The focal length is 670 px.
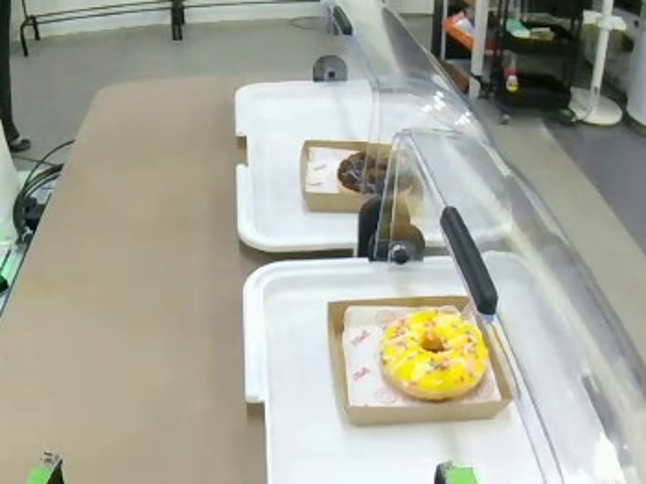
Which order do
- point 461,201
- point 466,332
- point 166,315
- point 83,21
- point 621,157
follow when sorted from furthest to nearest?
point 83,21
point 621,157
point 166,315
point 466,332
point 461,201

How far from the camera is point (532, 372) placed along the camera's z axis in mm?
327

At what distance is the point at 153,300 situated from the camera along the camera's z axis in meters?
0.652

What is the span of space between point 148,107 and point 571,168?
7.040ft

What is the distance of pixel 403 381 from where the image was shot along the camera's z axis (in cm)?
53.7

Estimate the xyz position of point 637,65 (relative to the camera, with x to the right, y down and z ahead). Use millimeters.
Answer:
(1610, -903, 3055)

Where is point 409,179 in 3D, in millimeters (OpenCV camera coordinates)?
(82, -59, 621)

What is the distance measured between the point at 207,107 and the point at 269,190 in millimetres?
292

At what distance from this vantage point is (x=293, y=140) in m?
0.927

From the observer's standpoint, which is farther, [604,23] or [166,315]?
[604,23]

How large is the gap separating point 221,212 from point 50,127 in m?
2.525

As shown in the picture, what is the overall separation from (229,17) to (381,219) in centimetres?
398.6

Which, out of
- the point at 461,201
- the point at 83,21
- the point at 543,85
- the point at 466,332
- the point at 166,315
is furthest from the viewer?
the point at 83,21

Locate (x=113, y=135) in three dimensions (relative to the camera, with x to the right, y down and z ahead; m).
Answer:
(-0.312, -0.165, 0.964)

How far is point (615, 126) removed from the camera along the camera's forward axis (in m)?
3.191

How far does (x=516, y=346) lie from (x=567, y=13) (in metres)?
3.060

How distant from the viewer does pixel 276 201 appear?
795mm

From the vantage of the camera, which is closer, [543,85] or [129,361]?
[129,361]

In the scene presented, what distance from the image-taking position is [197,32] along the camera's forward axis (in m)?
4.090

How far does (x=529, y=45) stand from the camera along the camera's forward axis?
307.2cm

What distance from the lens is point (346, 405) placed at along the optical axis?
0.532 meters

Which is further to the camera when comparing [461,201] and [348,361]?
[348,361]

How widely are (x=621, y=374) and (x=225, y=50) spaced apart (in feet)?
12.193
